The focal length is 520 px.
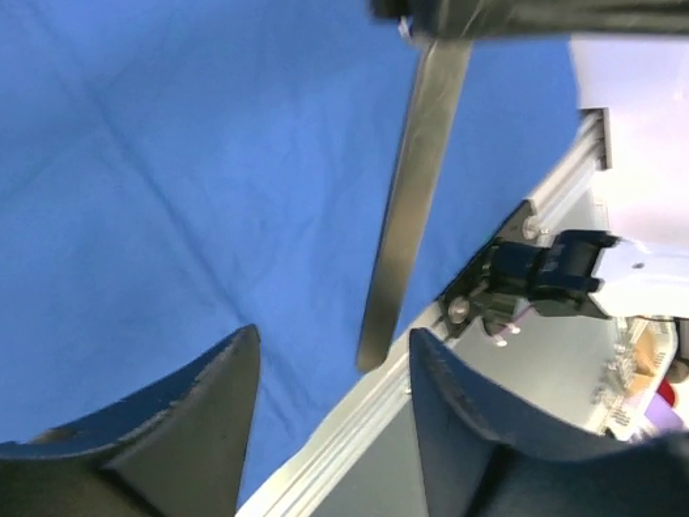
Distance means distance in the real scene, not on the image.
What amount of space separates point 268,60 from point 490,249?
13.08 inches

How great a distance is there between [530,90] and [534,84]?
0.034 ft

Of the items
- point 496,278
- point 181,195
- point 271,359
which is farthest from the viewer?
point 496,278

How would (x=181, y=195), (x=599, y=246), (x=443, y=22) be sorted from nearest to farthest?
(x=443, y=22) < (x=181, y=195) < (x=599, y=246)

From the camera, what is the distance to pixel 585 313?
1.602 feet

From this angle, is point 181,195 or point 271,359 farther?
point 271,359

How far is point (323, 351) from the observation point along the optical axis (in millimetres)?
446

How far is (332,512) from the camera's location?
0.493 m

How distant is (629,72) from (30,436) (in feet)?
2.508

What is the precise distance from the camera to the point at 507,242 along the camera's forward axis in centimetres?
59.2

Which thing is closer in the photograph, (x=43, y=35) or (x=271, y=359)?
(x=43, y=35)

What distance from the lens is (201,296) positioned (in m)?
0.364

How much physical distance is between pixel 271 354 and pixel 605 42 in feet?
1.976

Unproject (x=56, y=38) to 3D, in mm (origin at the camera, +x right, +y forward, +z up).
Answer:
(-158, 286, 120)

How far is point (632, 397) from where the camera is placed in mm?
1109

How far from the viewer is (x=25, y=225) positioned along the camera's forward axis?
28.7 centimetres

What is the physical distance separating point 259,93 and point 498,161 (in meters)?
0.318

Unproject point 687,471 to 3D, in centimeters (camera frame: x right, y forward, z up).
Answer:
(2.2, 3.1, -1.3)

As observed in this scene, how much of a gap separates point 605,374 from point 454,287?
21.35 inches

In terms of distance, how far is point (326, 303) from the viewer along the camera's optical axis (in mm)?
441

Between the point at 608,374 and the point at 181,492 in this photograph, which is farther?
the point at 608,374

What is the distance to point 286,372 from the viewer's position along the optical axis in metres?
0.423

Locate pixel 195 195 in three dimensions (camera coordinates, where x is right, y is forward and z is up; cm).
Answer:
(-10.1, 35.1, 4.2)
